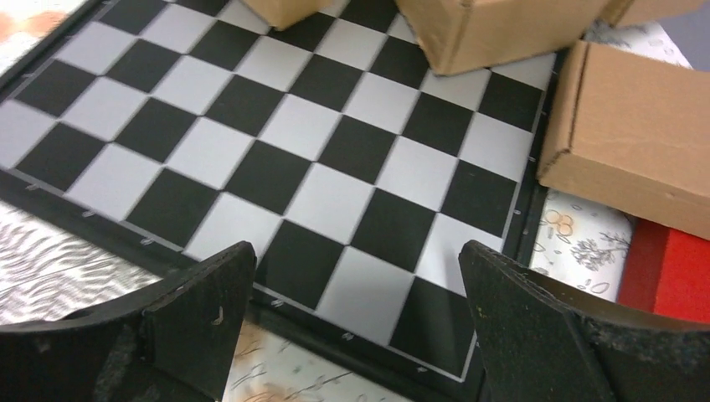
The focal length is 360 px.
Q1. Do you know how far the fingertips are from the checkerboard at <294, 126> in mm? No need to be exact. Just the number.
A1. 92

